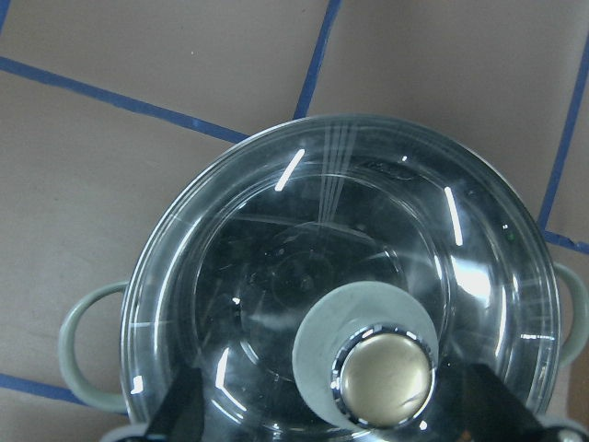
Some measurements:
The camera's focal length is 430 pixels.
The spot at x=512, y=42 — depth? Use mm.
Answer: 379 mm
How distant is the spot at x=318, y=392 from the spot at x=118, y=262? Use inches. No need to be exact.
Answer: 9 in
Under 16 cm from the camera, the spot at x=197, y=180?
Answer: No
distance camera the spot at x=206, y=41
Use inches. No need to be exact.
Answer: 14 in
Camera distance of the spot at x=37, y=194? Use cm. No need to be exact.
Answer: 34 cm
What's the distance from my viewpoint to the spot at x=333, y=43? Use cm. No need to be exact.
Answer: 36 cm
